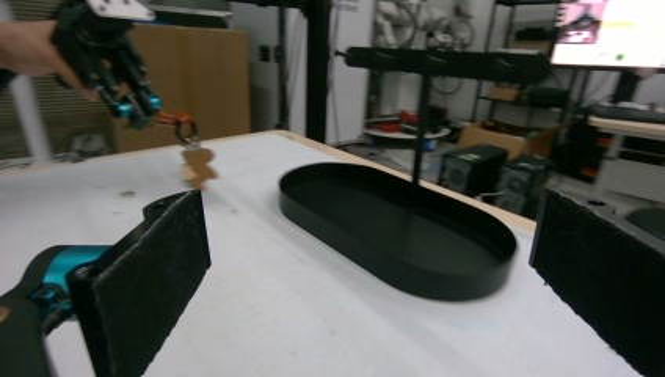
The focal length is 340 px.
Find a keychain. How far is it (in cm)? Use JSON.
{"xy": [196, 170], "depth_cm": 40.1}
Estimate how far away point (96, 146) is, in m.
2.145
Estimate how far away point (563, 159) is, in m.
2.507
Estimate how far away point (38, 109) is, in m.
2.239
